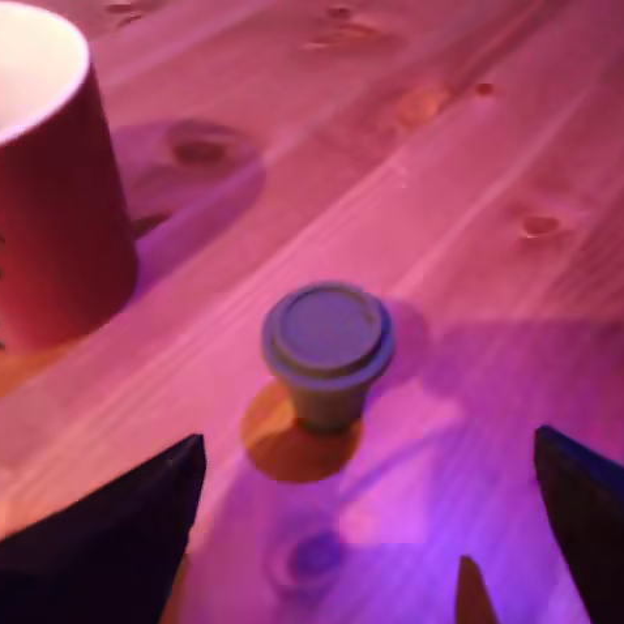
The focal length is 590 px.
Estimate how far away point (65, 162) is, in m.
0.156
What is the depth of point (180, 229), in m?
0.236
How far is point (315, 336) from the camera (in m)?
0.154
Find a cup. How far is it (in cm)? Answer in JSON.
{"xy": [329, 336], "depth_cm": 15.4}
